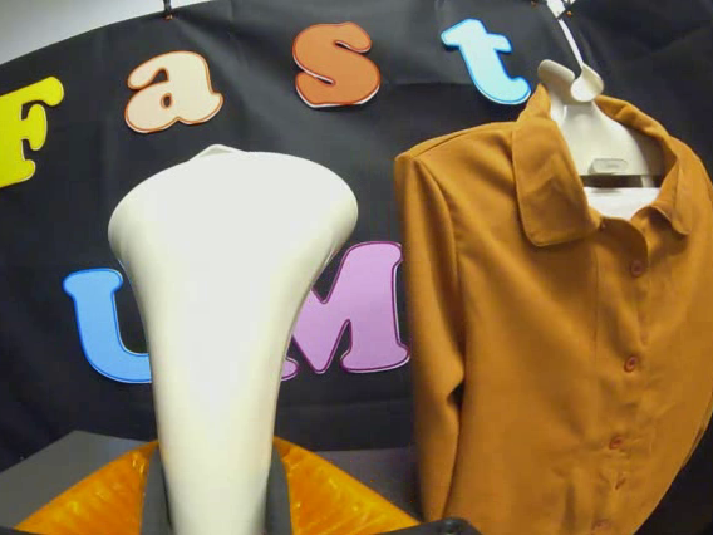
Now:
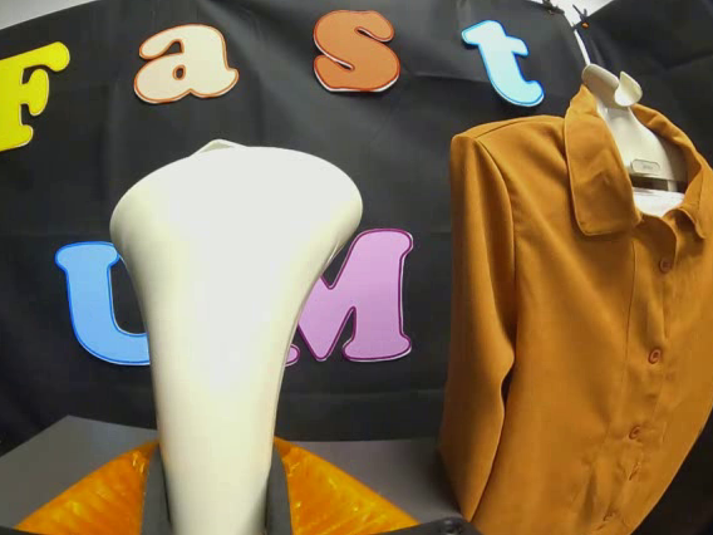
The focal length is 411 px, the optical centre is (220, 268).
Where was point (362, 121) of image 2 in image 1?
[346, 135]
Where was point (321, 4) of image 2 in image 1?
[299, 19]
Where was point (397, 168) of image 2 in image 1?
[383, 180]
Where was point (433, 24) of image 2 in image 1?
[412, 29]
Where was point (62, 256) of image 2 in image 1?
[69, 284]
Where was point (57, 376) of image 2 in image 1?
[71, 396]
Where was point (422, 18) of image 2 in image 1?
[400, 24]
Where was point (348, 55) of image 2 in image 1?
[328, 70]
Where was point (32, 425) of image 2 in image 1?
[51, 442]
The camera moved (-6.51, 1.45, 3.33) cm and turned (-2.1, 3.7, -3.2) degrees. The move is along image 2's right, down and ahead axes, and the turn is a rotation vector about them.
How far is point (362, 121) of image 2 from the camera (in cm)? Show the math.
Same point in image 1: (346, 135)
Lens distortion: too large to triangulate
Depth ≈ 77.9 cm
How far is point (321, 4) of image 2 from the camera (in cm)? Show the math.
Same point in image 1: (299, 19)
Lens distortion: too large to triangulate
Depth ≈ 76.4 cm
